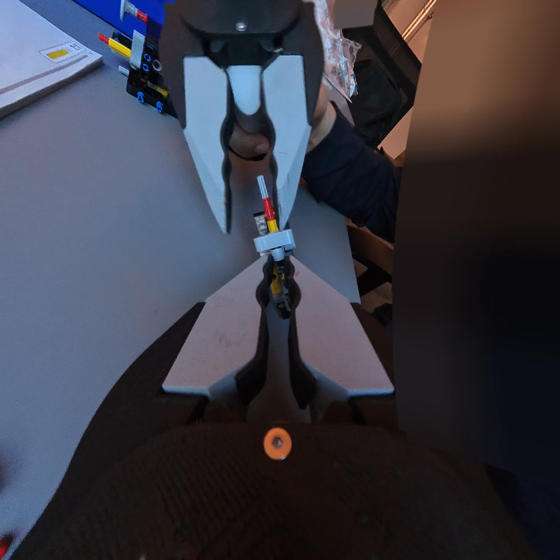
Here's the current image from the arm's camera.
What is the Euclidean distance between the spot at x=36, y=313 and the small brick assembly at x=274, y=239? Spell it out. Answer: Twelve centimetres
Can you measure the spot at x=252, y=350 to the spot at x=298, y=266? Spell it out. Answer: Six centimetres
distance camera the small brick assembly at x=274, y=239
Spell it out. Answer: Fourteen centimetres
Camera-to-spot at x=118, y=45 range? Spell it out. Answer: Twenty-one centimetres
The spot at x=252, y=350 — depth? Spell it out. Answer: Eight centimetres
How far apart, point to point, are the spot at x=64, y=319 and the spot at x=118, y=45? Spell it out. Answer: Twenty-five centimetres
